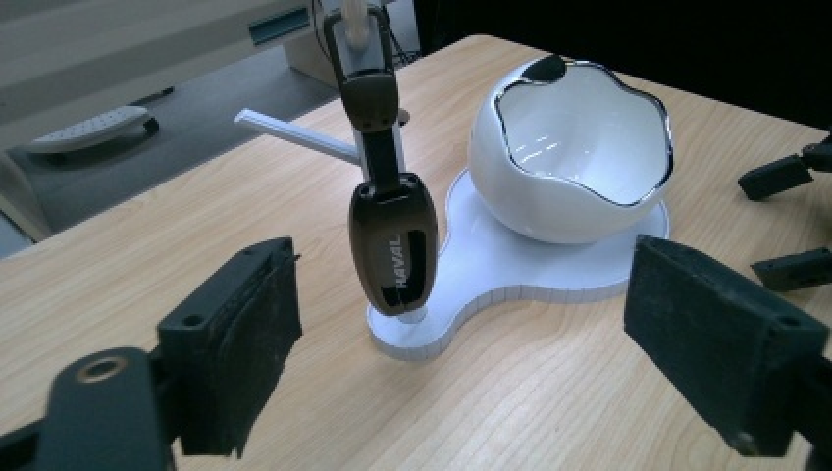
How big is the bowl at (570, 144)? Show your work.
Real size: about 12.3 cm
Opposite edges: (479, 108), (660, 199)
Size in pixels = sqrt((660 - 479)^2 + (199 - 108)^2) = 203 px
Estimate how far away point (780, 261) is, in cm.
26.6
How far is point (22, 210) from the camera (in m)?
1.18
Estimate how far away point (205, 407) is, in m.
0.07
